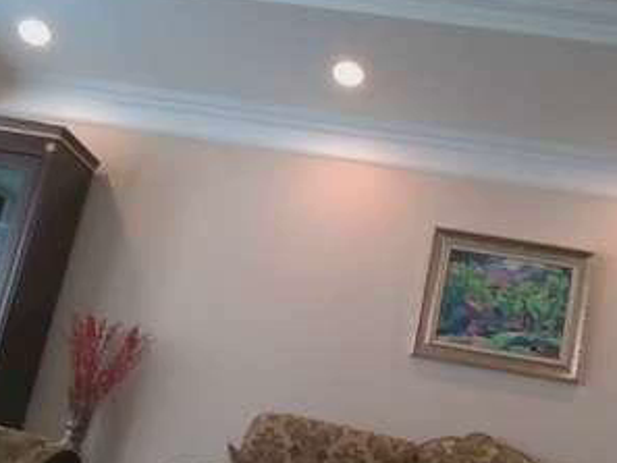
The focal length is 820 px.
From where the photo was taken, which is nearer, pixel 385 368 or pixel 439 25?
pixel 439 25

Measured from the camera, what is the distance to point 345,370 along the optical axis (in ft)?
12.57

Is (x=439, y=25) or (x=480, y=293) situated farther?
(x=480, y=293)

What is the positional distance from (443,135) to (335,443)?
64.43 inches

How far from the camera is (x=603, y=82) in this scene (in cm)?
335.2

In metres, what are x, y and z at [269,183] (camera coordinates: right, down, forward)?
(-0.191, -0.235, 4.220)

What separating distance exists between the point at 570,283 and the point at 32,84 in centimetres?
301.0

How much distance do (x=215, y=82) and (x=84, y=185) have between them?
850 millimetres

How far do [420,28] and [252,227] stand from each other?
1.37 meters

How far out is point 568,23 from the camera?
3112 mm

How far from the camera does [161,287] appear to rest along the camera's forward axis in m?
4.12

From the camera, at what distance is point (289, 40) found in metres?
3.64

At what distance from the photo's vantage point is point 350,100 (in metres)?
4.06

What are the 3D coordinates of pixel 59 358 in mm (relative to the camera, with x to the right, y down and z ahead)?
(-1210, 628, 4079)

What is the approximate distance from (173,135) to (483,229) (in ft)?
5.51

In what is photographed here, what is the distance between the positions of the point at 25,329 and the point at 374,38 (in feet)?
6.84

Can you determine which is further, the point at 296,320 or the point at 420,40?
the point at 296,320

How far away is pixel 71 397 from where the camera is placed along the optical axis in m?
3.81

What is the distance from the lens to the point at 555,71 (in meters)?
3.37

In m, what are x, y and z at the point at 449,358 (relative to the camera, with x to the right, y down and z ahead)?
(0.668, 0.600, 3.768)

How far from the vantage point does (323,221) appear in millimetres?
4108
